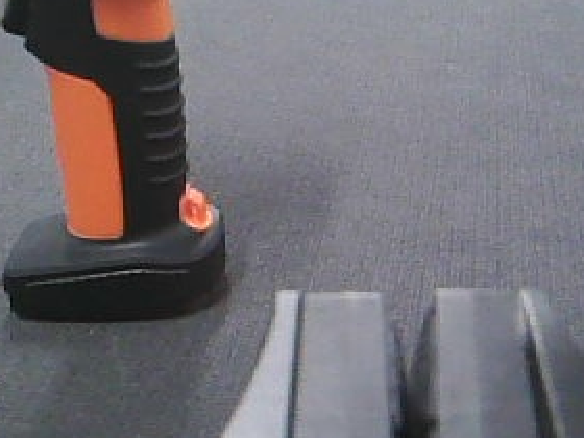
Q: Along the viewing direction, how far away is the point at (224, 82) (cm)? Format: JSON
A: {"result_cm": 57.9}
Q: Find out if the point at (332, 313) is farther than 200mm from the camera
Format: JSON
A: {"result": false}
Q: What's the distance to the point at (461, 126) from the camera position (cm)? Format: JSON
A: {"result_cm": 51.1}
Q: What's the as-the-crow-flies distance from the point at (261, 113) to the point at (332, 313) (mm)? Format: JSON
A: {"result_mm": 439}
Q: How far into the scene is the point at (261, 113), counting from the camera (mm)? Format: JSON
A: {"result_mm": 541}
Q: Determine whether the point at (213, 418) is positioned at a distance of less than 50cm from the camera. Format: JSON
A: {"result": true}
